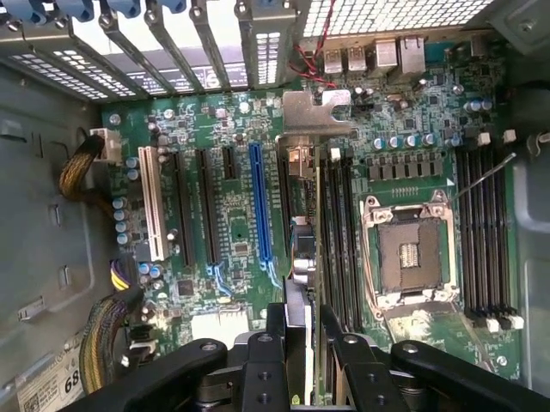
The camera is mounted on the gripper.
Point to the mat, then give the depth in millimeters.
I can't spot any mat.
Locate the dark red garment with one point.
I don't see the dark red garment anywhere in the frame.
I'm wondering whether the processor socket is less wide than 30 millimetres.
No
